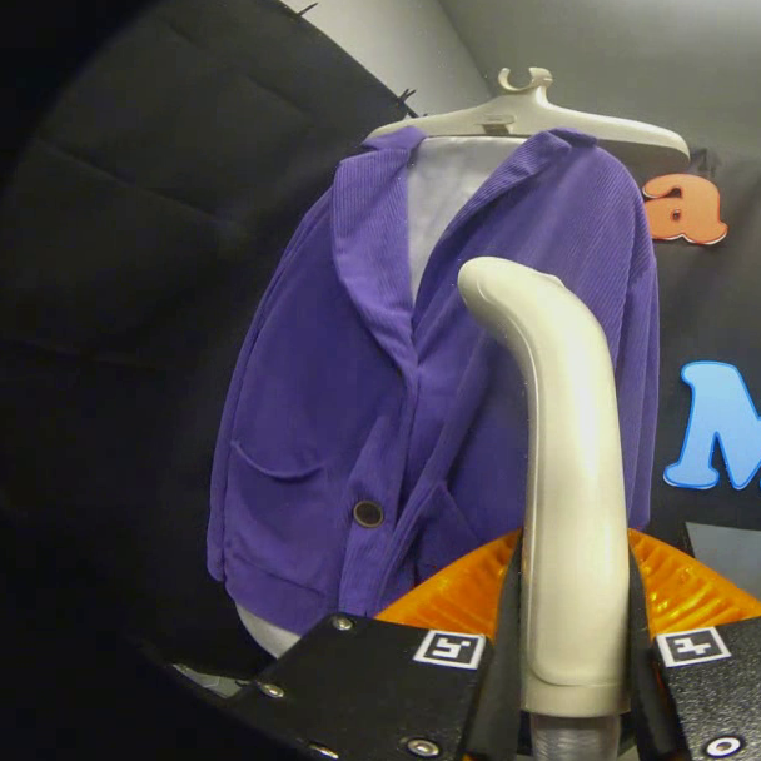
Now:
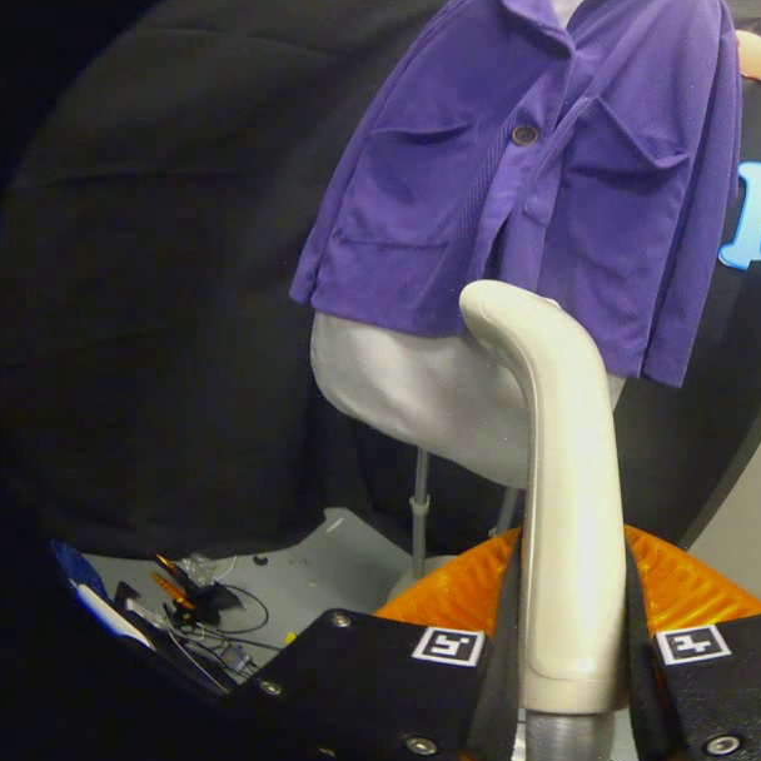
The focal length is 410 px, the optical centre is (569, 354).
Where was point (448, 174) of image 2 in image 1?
[304, 531]
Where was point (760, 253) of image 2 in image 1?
[709, 469]
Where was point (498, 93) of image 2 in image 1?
[338, 429]
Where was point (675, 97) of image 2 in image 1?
hidden
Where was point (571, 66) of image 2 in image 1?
[408, 409]
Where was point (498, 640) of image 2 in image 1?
on the gripper
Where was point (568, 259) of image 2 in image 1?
hidden
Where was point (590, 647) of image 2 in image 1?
on the gripper
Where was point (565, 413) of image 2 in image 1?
moved
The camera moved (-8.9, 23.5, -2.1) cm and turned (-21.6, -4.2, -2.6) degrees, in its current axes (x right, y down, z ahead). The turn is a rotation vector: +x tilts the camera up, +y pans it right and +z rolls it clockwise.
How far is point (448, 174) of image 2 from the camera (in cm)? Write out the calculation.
Same point in image 1: (304, 531)
Lens distortion: too large to triangulate
Depth ≈ 32.8 cm
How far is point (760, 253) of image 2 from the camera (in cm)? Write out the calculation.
Same point in image 1: (709, 469)
Lens distortion: too large to triangulate
Depth ≈ 81.3 cm
